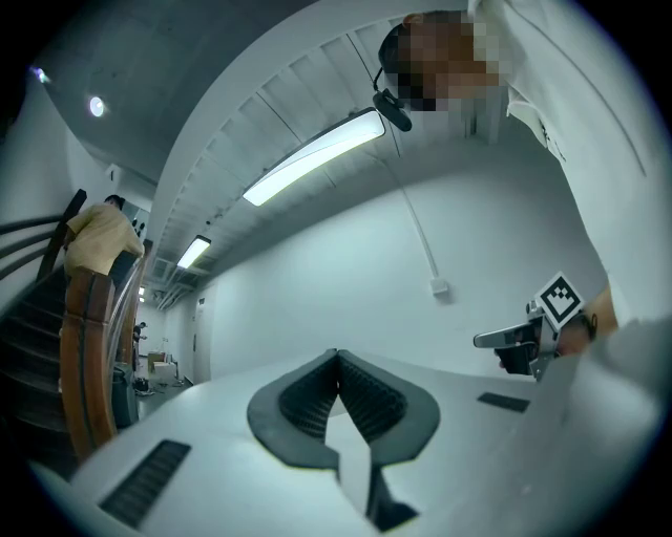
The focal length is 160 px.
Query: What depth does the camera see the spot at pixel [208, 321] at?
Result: ~233.4 cm.
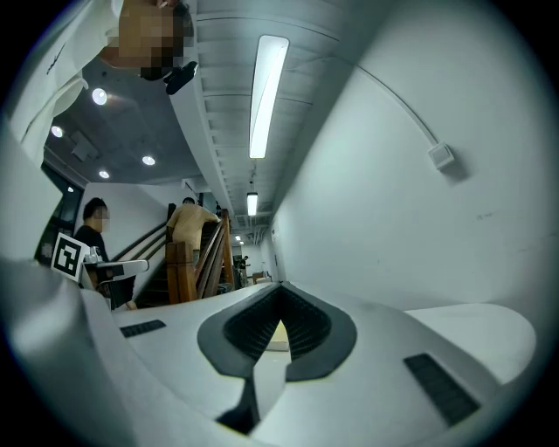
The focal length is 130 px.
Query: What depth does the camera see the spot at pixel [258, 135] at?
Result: ~118.5 cm.
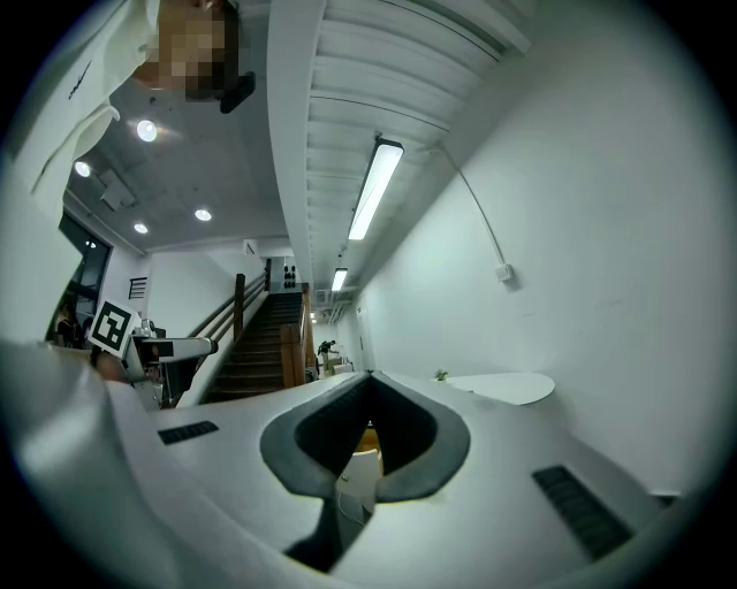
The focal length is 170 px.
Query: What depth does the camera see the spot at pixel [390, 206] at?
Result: ~207.3 cm.
